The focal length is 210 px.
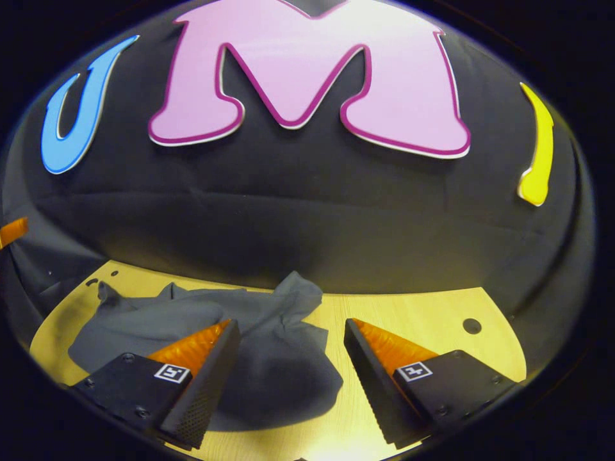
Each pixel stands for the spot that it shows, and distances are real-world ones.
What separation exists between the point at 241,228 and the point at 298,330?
0.216 m

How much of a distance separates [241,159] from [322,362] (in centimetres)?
33.2

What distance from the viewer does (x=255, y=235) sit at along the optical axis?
29.0cm

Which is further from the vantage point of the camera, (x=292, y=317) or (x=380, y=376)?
(x=292, y=317)

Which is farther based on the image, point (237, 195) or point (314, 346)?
point (314, 346)

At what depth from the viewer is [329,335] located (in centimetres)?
31.5

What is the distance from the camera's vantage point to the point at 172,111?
157mm

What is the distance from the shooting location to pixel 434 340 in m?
0.286

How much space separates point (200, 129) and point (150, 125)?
0.077 meters

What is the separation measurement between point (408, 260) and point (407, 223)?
3.77 inches

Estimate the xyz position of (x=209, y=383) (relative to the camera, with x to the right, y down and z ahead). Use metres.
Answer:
(-0.043, 0.080, 0.060)

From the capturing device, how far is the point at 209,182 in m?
0.227

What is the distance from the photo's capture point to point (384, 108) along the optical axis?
0.165 m

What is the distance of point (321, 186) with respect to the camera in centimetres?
23.3

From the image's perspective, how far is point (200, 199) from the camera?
0.800 ft

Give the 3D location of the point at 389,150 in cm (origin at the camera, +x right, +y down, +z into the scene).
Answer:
(9.2, -9.9, 19.9)

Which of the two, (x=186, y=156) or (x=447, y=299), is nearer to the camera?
(x=186, y=156)

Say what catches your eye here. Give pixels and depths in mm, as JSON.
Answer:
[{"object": "pale yellow wooden worktop", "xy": [424, 314], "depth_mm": 358}, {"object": "soft dark grey cloth garment", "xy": [264, 339], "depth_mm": 290}, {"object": "black cloth wall", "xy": [289, 211], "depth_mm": 258}]
